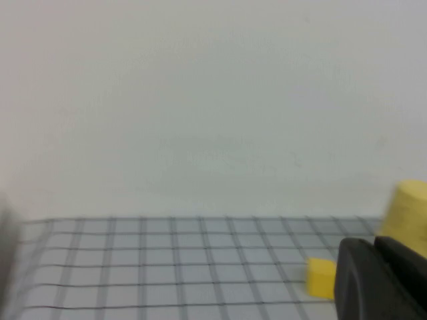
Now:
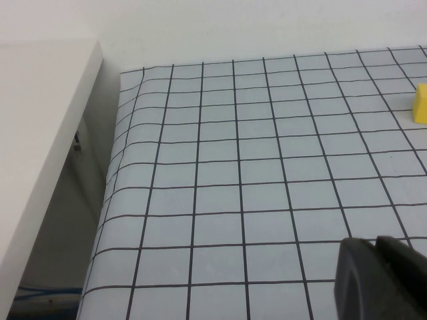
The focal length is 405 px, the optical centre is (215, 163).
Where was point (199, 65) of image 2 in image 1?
[106, 220]
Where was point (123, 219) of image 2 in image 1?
out of view
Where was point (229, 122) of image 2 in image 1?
[132, 286]
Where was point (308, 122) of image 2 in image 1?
[210, 289]
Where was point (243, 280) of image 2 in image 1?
out of view
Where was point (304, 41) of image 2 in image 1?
[210, 205]
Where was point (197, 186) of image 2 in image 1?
out of view
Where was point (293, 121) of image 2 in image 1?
[196, 288]
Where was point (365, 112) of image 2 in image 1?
[263, 281]
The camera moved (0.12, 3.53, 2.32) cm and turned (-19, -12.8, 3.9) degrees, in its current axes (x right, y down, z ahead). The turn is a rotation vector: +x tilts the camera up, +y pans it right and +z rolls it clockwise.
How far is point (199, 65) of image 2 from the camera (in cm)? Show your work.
Same point in image 1: (106, 220)
Lens distortion: small
Corrected for the turn = (106, 220) rotated by (19, 12.8, -3.9) degrees = (199, 88)
Shift in y = 88 - 65 = 23 px
Pixels from centre = 88 - 163 = -75 px
Depth = (focal length * move down - pixels from centre * move ahead) / shift = (405 * 3.53 - (-75) * 2.32) / 23 = (1429.65 - (-174)) / 23 = 1603.65 / 23 = 69.7 cm
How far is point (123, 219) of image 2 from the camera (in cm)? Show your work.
Same point in image 1: out of view, so can't triangulate
Depth ≈ 43.8 cm
